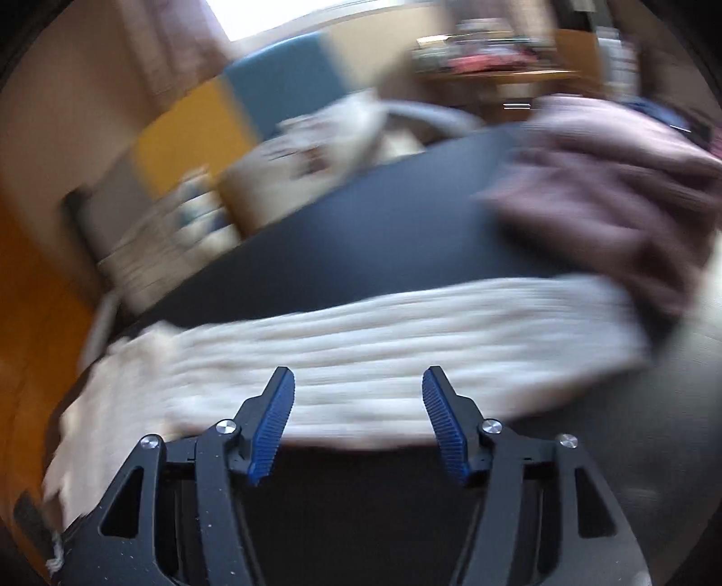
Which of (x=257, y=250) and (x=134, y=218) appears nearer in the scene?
(x=257, y=250)

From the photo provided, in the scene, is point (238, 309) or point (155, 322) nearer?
point (238, 309)

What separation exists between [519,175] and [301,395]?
28.4cm

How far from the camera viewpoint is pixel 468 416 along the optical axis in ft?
0.26

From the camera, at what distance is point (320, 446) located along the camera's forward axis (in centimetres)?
15.3

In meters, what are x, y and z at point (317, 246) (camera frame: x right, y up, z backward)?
(-0.043, 0.061, -0.304)

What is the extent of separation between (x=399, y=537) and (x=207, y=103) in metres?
1.07

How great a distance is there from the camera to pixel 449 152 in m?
0.34

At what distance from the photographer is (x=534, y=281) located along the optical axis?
162mm

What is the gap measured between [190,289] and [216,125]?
657mm

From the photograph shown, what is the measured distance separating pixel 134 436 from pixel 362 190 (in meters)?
0.41

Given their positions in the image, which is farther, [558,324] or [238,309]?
[238,309]

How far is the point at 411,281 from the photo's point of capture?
21.6 cm

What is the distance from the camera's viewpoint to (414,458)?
0.431 feet

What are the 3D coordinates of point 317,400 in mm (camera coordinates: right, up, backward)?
(-24, -63, -168)

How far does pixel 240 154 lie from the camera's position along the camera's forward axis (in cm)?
74.6

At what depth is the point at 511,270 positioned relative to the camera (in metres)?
0.18

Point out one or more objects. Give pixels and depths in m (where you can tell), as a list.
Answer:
- folded mauve garment [622, 189]
- sleeve [406, 355]: 0.167 m
